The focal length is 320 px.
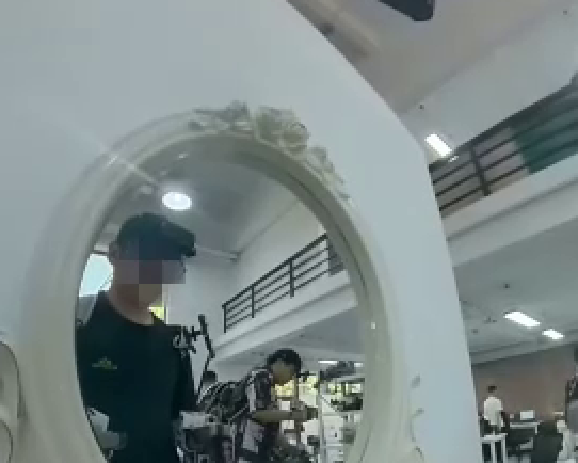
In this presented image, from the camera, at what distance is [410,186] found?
0.974m

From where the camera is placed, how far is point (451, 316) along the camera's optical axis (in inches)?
31.05

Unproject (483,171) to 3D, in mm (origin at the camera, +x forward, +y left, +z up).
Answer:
(3237, -2059, 753)

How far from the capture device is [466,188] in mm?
3327

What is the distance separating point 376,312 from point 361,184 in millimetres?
311

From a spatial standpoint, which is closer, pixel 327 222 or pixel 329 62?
pixel 327 222

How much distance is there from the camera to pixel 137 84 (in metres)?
0.476

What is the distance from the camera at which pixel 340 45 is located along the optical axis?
180.02 inches

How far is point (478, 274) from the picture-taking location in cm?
323.6

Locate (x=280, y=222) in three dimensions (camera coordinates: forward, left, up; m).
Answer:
(0.579, 0.015, 0.015)

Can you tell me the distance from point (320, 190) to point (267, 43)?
0.440m

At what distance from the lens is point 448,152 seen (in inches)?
146.37

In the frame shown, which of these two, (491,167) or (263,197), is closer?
(263,197)

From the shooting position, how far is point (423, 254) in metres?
0.815

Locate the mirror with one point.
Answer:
(222, 344)

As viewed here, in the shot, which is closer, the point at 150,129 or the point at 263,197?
the point at 150,129

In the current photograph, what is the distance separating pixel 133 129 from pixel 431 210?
90.4 cm

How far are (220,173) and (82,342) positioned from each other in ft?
1.052
